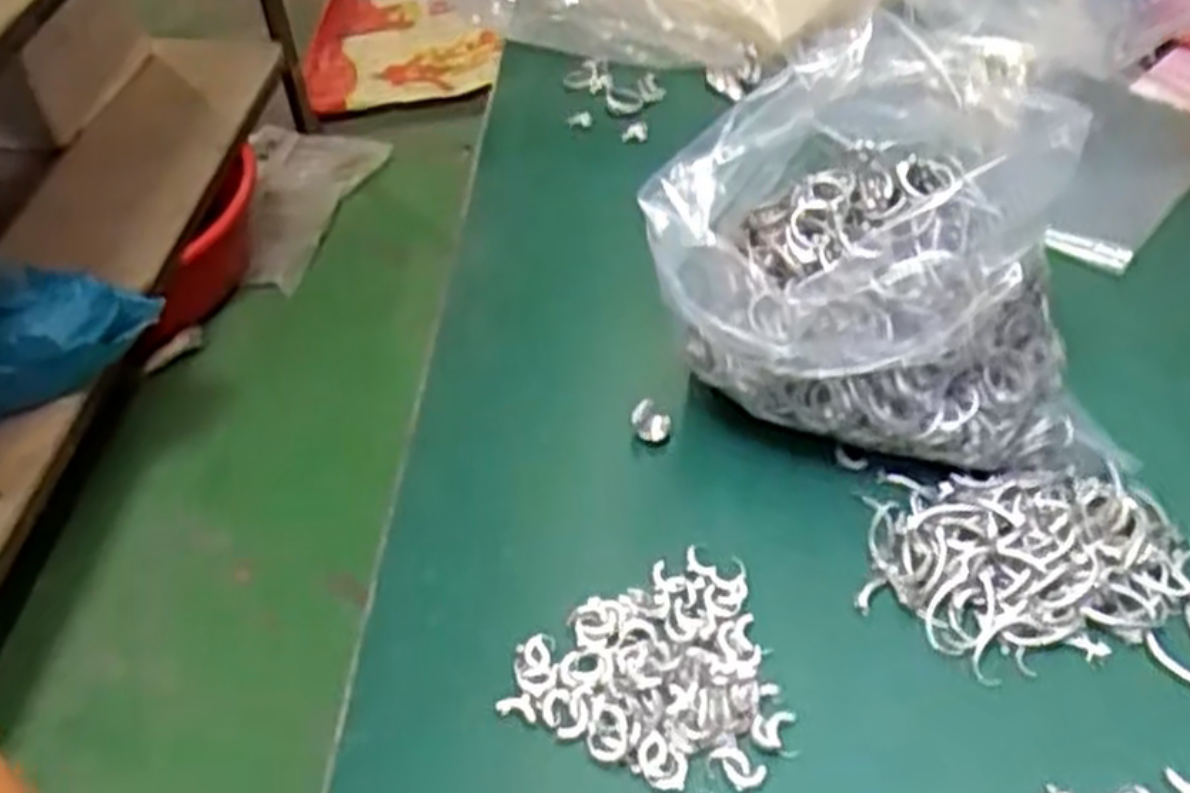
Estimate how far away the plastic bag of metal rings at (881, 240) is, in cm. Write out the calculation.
Opposite edges: (638, 202), (1058, 202)
True size: about 16.8 cm
Size in pixels = 1058 - 638 = 420 px
Focal length: about 1120 px
Depth = focal length * true size / size in pixels = 1120 * 16.8 / 420 = 44.8 cm
